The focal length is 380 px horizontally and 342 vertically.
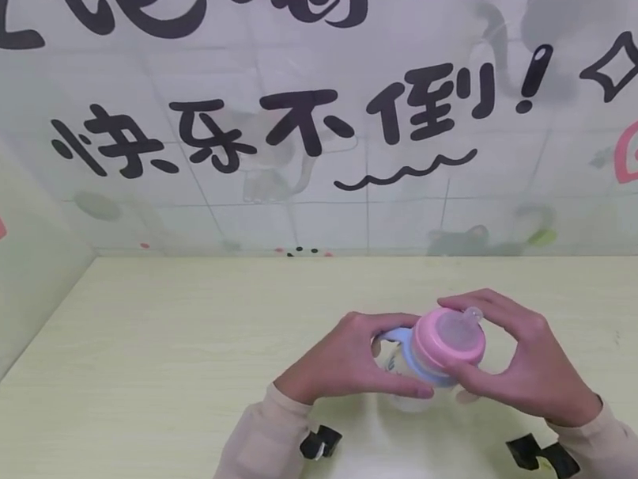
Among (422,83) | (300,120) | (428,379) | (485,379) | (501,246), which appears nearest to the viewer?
(485,379)

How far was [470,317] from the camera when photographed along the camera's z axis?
0.301 m

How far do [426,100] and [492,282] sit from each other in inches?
13.73

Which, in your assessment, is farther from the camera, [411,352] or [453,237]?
[453,237]

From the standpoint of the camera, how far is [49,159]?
0.560 m

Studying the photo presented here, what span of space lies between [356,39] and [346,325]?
32.4 centimetres

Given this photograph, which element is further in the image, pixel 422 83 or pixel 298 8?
pixel 422 83

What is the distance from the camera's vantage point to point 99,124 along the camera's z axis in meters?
0.499

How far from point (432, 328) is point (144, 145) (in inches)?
17.11

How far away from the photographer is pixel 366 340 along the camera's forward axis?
14.07 inches

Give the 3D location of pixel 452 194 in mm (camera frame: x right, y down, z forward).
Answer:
(202, -75, 552)

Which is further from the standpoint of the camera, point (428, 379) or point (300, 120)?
point (300, 120)

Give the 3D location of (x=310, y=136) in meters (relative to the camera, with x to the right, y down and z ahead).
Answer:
(-0.010, -0.146, 0.489)

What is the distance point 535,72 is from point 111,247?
70.2 cm

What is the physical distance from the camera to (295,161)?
52.2 centimetres

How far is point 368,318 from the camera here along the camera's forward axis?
0.366 metres

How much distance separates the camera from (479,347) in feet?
1.020

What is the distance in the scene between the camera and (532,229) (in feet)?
1.910

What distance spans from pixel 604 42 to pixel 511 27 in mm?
105

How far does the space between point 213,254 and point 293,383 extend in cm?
38.7

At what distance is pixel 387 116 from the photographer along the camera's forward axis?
454 mm

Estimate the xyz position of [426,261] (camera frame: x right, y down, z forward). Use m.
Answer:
(0.191, 0.044, 0.656)

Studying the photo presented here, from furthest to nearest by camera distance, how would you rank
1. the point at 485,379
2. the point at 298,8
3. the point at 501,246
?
the point at 501,246 > the point at 298,8 > the point at 485,379
